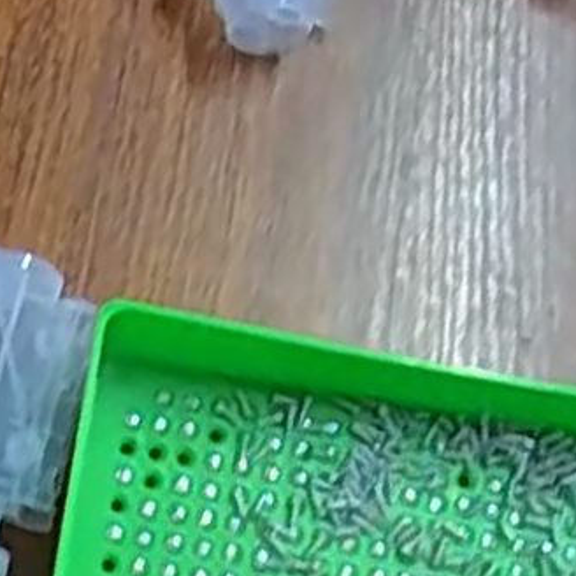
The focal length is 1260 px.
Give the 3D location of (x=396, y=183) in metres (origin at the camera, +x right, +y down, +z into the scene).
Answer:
(0.030, -0.029, 0.358)

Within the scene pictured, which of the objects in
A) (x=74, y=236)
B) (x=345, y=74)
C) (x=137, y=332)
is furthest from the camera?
(x=345, y=74)

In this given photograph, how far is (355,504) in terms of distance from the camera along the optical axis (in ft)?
1.012

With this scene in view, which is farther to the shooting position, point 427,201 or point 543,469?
point 427,201

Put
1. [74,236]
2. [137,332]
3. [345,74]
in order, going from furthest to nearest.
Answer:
[345,74], [74,236], [137,332]

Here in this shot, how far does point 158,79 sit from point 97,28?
0.023 metres

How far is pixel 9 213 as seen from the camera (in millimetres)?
330

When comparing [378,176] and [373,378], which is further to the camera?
[378,176]

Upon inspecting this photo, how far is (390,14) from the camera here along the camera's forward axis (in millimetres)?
376

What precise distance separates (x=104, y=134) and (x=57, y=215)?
2.7cm

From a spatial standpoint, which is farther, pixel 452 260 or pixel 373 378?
pixel 452 260

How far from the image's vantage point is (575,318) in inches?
14.04

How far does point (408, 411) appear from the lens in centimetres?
31.8

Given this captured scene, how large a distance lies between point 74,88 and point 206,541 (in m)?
0.131

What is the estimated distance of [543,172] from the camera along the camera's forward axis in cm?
37.1

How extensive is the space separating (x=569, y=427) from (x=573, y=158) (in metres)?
0.092

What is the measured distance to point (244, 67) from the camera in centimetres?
35.8

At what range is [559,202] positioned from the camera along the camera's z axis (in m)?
0.368

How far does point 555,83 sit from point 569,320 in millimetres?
76

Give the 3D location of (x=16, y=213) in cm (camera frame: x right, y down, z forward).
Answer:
(-7.2, -2.0, 33.0)

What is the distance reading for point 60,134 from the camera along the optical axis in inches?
13.40

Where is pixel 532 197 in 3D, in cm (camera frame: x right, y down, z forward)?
(6.9, -2.6, 36.8)

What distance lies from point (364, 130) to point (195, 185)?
54 mm
